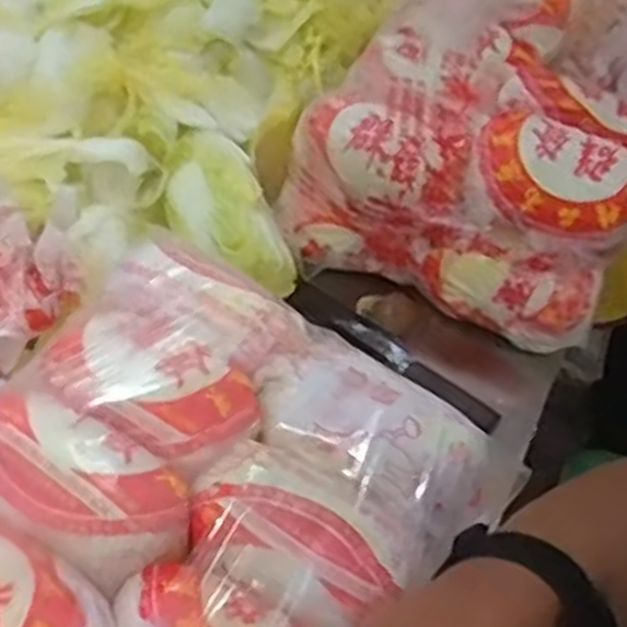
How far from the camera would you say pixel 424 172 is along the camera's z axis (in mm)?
855

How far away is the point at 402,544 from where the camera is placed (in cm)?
56.7

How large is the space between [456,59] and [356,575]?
0.579 metres

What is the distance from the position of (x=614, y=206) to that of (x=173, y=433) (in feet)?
1.525

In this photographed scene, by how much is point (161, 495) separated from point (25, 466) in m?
0.091

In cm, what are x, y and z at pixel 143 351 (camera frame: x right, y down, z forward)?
(-12.7, 2.9, 63.7)

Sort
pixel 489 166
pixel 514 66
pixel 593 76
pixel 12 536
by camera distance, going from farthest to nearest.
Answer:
1. pixel 593 76
2. pixel 514 66
3. pixel 489 166
4. pixel 12 536

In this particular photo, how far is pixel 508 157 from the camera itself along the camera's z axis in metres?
0.838

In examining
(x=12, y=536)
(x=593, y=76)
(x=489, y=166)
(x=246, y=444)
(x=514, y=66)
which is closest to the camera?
(x=12, y=536)

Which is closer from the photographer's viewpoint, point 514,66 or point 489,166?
point 489,166

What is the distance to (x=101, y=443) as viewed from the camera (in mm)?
574

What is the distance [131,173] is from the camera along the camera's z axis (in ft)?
2.883

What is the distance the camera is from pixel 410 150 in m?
0.854

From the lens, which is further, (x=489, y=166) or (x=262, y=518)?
(x=489, y=166)

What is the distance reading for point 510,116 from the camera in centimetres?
87.9

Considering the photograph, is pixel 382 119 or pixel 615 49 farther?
pixel 615 49

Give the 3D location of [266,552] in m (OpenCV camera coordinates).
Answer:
(-0.030, 0.152, 0.543)

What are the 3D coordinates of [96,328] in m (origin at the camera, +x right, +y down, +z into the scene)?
(-0.164, 0.011, 0.643)

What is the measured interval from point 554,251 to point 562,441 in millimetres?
984

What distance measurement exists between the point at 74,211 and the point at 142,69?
193 mm

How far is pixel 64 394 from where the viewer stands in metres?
0.594

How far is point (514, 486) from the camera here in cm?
69.8

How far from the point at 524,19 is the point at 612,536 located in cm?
76.4
